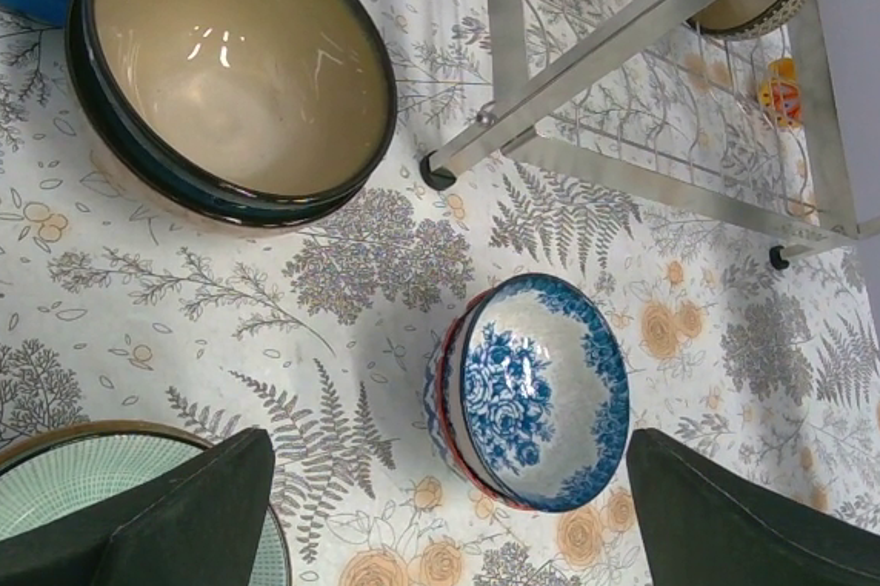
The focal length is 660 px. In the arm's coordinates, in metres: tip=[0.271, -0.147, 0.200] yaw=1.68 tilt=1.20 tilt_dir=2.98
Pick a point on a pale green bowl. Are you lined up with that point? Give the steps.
Pale green bowl: at (39, 491)
Going straight down, the gripper lands at: (217, 474)
Error right in the picture ≈ -0.072 m
Error up in the picture ≈ -0.011 m
Picture right, in the arm's axes = (cos(yaw), sin(yaw)) = (cos(1.68), sin(1.68)) = (-0.109, 0.994)
Picture up, in the arm's axes = (-sin(yaw), cos(yaw)) = (-0.994, -0.109)
Move = error right · picture right + error up · picture up = -0.072 · (-0.109, 0.994) + (-0.011) · (-0.994, -0.109) = (0.019, -0.070) m
Goal = tip + move = (0.271, -0.147) + (0.019, -0.070) = (0.290, -0.217) m
Distance to move = √(0.019² + (-0.070)²) = 0.073 m
Lined up (within 0.02 m)? 0.073 ≥ 0.02, so no
